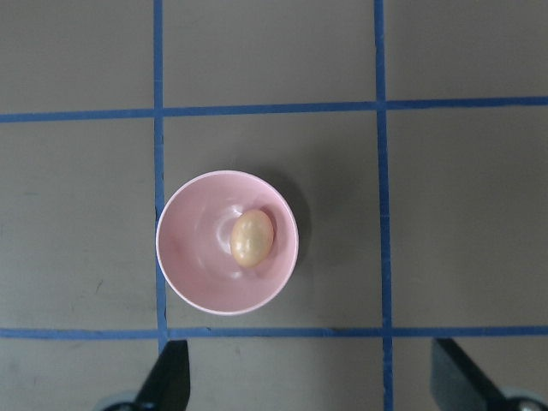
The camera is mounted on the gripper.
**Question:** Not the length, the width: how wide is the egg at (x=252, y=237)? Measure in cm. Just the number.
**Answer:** 4.2

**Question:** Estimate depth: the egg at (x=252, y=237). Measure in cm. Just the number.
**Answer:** 39.1

